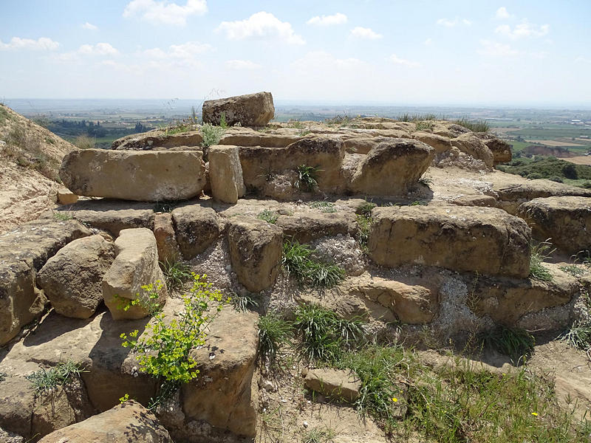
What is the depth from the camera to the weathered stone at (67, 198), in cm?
536.7
